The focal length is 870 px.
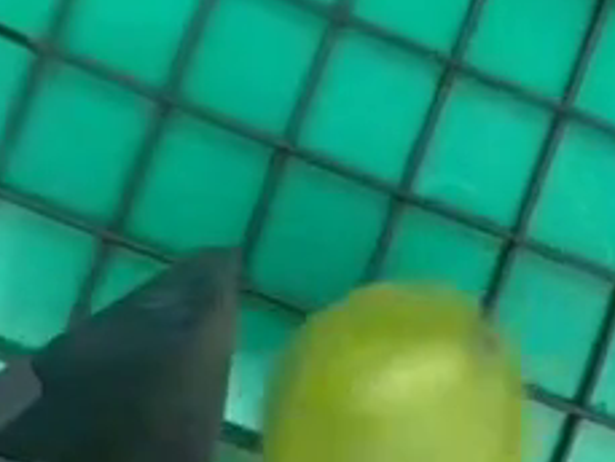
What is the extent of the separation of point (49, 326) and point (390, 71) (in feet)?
0.279

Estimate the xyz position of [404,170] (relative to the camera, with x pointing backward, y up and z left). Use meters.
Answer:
(-0.180, 0.013, -0.020)

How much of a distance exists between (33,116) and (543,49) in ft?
0.345

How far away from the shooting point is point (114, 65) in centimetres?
17.7

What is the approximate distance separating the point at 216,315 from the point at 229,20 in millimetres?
96

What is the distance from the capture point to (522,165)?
0.181m

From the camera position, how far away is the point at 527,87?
179mm

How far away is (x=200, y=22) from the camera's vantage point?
0.176 meters

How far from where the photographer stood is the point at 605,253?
183mm

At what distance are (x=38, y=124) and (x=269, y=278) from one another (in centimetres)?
5.5

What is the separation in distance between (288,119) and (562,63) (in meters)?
0.059

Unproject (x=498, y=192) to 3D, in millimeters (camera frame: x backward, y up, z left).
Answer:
(-182, 8, -40)

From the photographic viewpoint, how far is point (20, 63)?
0.177 meters

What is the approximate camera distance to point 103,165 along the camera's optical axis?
178 millimetres

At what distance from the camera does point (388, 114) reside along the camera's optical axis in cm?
18.0

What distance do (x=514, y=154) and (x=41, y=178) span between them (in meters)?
0.096

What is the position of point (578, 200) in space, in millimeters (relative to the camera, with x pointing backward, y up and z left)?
(-182, 7, -58)

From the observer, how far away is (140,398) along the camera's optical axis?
0.256 ft
